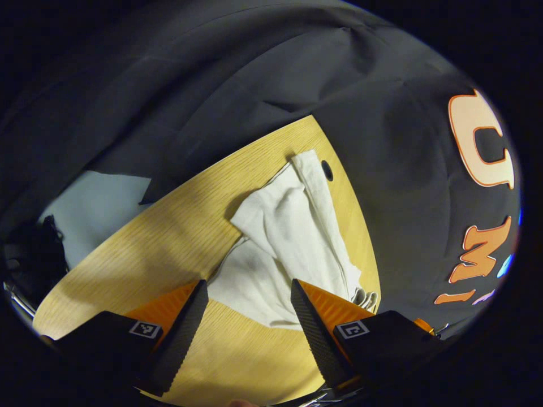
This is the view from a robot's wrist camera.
The estimated depth of the spot at pixel [327, 213] from the camera is 283mm.
Checking the spot at pixel [205, 208] against the wooden table at [158, 249], the one with less depth is the wooden table at [158, 249].
From the viewpoint of this photo, the spot at pixel [272, 113] is 412mm away.
